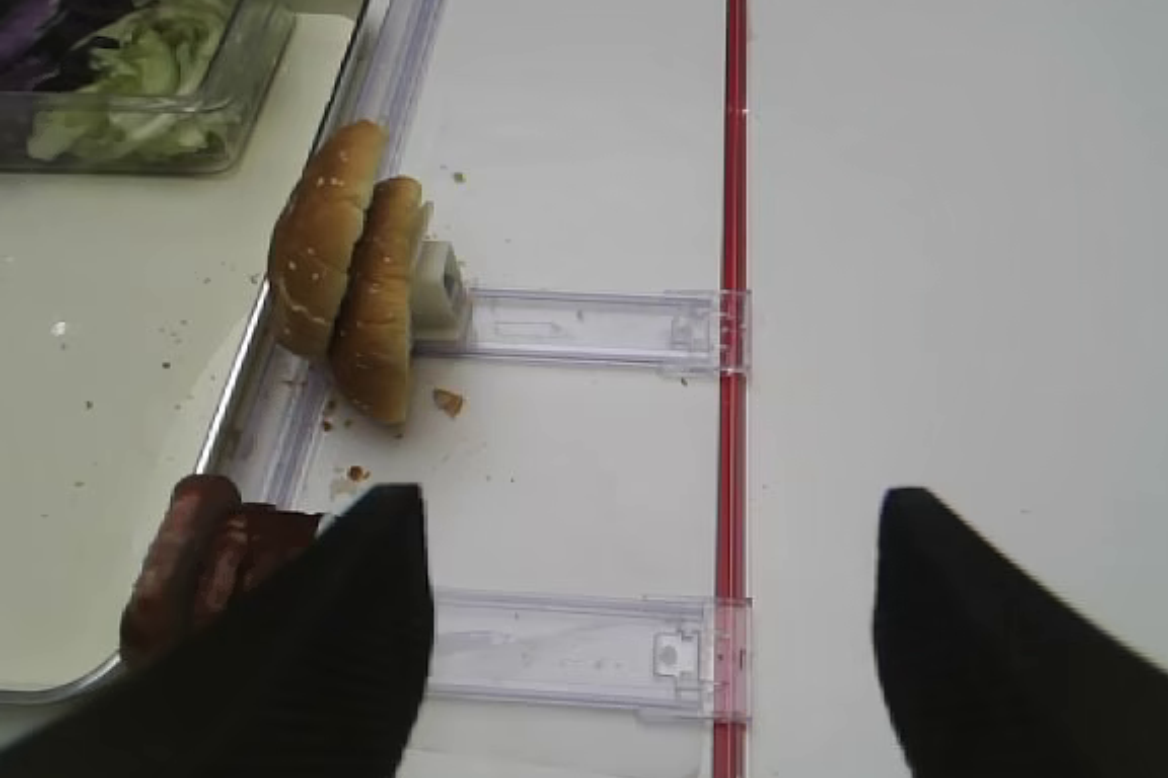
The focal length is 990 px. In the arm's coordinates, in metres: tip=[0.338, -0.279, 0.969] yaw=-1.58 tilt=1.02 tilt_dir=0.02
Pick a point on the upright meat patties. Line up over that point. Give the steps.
Upright meat patties: at (201, 568)
Going straight down, the gripper lands: below the picture
Error right in the picture ≈ -0.133 m
Error up in the picture ≈ 0.061 m
Picture right, in the arm's axes = (cos(yaw), sin(yaw)) = (cos(-1.58), sin(-1.58)) = (-0.009, -1.000)
Picture up, in the arm's axes = (-sin(yaw), cos(yaw)) = (1.000, -0.009)
Move = error right × picture right + error up × picture up = -0.133 × (-0.009, -1.000) + 0.061 × (1.000, -0.009) = (0.062, 0.132) m
Goal = tip + move = (0.338, -0.279) + (0.062, 0.132) = (0.400, -0.147) m
Length of the move = √(0.062² + 0.132²) = 0.146 m
Lined up before moving (within 0.02 m)? 0.146 ≥ 0.02, so no
